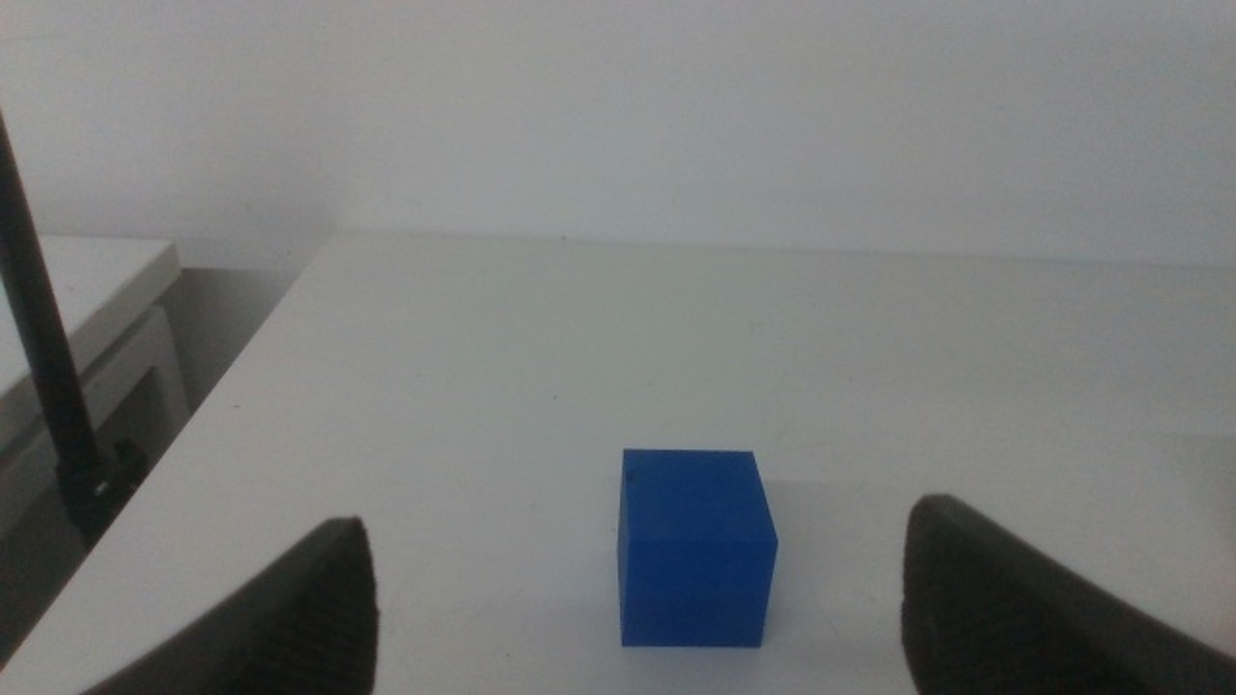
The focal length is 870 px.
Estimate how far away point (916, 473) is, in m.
0.410
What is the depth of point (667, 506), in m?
0.300
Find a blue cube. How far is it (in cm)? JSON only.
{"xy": [696, 547], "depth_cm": 28.6}
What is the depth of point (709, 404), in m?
0.458
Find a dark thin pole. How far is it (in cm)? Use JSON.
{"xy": [51, 358], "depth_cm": 43.2}
